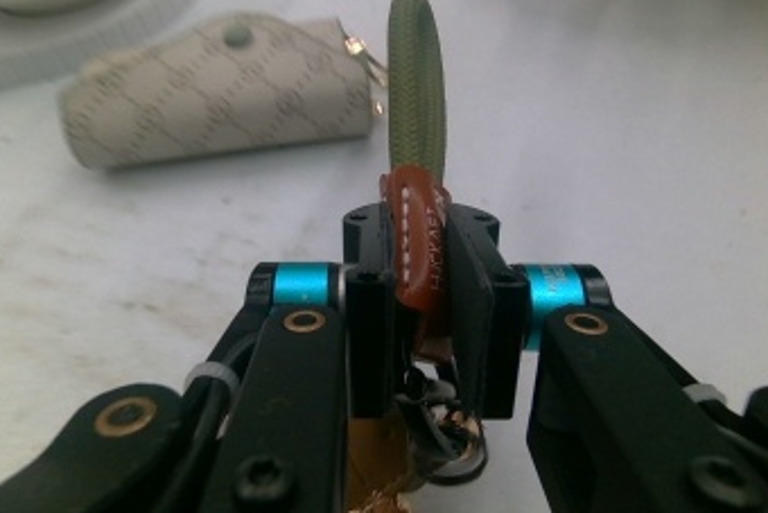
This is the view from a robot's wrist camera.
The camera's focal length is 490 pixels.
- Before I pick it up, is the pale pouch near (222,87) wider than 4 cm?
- Yes.
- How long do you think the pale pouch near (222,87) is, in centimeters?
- 10.9 cm.
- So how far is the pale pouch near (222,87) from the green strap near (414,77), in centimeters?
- 7.5 cm.
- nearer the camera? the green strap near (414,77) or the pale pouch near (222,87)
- The green strap.
